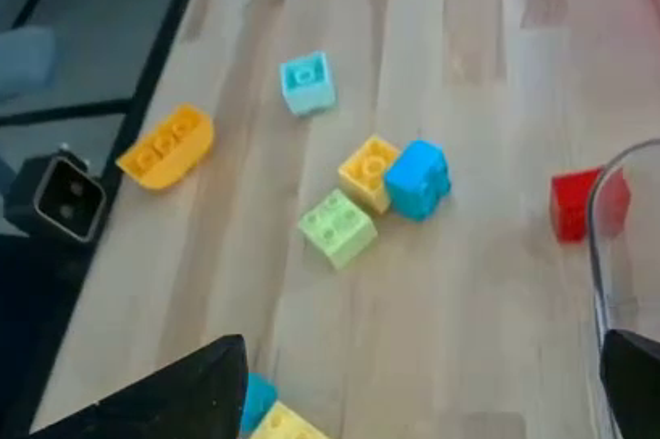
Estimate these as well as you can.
Input: If this photo were rotated 90 degrees clockwise, would the red block at (572, 186) end up nearer the top or bottom?
Output: bottom
Input: A person stands across from the camera looking straight at it. To that person, is the red block at (572, 186) on the left or right side of the lime green block at (338, 228)?
Output: left
